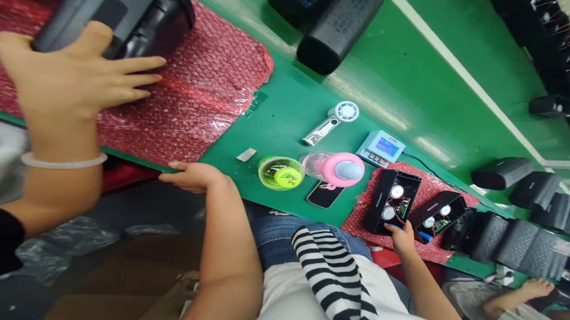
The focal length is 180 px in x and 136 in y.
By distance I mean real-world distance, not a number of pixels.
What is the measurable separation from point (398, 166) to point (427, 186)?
179 mm

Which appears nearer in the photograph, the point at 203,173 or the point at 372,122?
the point at 203,173

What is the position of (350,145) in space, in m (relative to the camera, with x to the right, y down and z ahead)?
(0.176, -0.052, 0.447)

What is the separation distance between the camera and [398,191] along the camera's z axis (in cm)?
43.2

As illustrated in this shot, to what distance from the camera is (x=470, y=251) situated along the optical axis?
20.95 inches

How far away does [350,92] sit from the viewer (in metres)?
0.45

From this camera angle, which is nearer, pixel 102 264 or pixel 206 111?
pixel 206 111

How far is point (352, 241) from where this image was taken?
15.42 inches

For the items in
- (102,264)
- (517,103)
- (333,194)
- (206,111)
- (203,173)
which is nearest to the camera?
(203,173)

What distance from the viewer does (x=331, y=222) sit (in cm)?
45.1

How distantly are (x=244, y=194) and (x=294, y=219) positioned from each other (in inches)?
5.51

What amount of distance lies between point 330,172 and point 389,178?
10.24 inches

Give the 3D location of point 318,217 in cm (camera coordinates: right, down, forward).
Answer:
(8.9, 19.9, 44.3)

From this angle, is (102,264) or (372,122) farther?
(102,264)

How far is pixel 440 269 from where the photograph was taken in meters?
1.09

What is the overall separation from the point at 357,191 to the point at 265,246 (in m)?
0.28

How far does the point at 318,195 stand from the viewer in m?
0.43

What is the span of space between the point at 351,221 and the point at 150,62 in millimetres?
578

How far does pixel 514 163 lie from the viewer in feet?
1.64

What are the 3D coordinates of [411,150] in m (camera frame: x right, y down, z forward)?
(0.403, -0.039, 0.490)

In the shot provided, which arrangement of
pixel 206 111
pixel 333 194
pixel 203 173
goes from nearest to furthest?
pixel 203 173, pixel 206 111, pixel 333 194

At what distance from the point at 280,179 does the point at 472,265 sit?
3.591ft

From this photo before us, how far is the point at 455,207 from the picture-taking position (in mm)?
465
